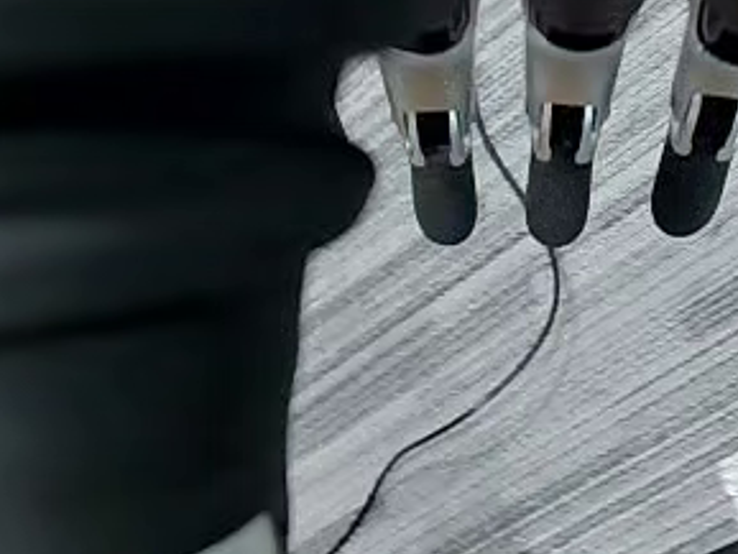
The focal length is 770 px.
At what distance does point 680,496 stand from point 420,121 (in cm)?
57.2

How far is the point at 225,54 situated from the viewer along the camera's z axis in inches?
2.03

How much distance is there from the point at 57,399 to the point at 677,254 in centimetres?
69.1

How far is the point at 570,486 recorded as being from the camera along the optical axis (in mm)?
675

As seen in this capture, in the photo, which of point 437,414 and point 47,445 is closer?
point 47,445

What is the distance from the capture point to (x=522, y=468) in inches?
27.73

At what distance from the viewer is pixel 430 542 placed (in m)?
0.74

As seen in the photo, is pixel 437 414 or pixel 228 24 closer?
pixel 228 24

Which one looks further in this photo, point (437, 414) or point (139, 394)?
point (437, 414)

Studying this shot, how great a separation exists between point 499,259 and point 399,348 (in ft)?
0.45

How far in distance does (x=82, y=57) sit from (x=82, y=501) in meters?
0.03

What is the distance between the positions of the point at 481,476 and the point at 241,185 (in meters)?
0.71

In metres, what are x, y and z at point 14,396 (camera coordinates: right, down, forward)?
(-0.023, 0.008, 0.054)

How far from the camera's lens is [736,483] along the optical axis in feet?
1.97

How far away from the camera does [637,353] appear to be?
0.67 m

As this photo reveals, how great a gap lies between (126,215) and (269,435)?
0.070ft

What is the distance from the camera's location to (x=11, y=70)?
4.8cm

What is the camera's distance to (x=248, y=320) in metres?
0.06

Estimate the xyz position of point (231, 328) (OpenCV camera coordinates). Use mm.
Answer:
(-10, 4, 59)

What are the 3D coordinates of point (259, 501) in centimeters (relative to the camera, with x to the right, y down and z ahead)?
(-0.9, 1.9, 6.5)

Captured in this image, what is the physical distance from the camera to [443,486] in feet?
2.44
